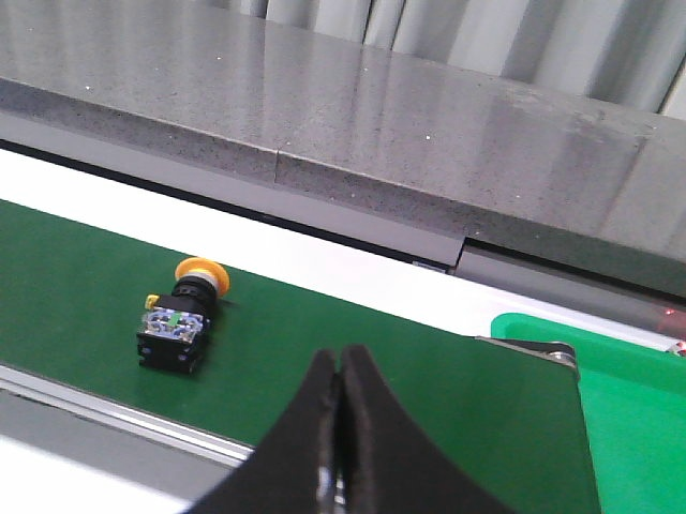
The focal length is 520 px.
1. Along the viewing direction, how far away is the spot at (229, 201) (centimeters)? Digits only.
57.9
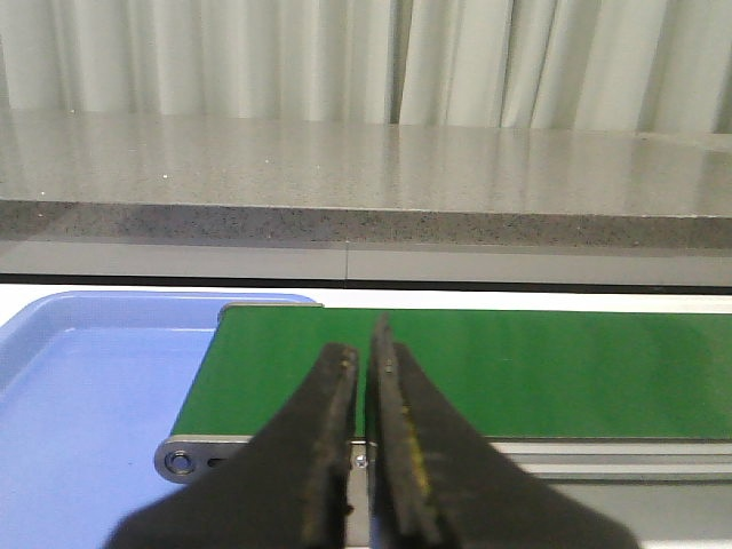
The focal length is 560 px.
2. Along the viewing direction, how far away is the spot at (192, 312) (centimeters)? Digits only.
51.1
